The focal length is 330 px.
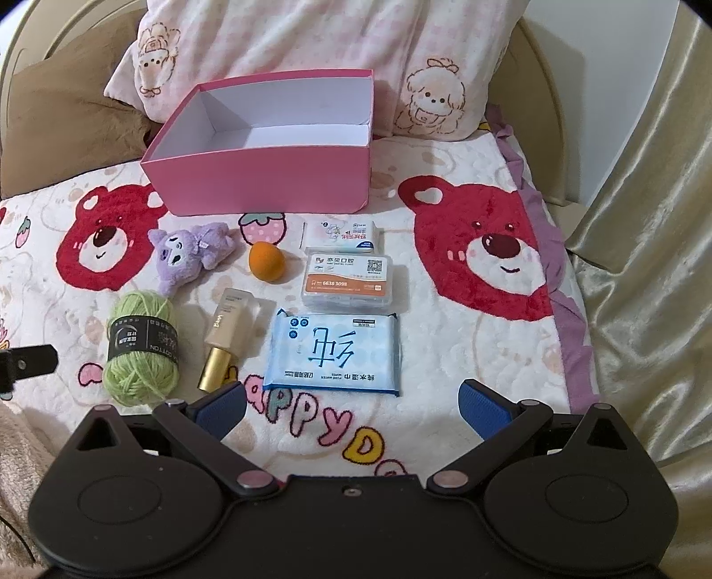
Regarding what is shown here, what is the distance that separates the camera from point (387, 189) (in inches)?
16.67

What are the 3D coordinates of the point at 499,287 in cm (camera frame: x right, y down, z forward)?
(16.5, -2.4, 35.1)

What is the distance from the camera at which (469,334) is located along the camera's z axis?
0.329 meters

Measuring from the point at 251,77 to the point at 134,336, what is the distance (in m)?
0.406

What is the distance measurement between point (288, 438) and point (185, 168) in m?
0.319

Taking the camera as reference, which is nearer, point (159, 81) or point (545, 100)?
point (159, 81)

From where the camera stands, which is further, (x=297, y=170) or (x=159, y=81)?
(x=159, y=81)

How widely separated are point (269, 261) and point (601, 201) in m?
0.635

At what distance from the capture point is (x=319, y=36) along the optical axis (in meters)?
0.372

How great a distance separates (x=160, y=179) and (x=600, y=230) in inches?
30.39

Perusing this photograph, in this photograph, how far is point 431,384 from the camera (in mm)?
305

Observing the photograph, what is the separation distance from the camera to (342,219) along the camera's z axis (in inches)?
15.93

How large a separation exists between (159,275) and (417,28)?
493 mm

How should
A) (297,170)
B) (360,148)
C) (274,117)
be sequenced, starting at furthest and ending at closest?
1. (274,117)
2. (297,170)
3. (360,148)

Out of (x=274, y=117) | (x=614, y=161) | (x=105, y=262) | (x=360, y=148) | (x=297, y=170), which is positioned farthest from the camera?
(x=614, y=161)

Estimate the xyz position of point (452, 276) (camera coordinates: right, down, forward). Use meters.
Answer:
(0.112, -0.036, 0.360)

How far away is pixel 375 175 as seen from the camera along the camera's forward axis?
17.22 inches

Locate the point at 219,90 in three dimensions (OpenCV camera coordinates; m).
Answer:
(-0.213, -0.348, 0.413)

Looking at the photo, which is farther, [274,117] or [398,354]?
[274,117]

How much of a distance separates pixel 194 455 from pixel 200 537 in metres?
0.025

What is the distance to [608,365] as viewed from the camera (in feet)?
1.689

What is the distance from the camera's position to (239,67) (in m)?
0.401

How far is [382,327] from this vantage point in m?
0.321
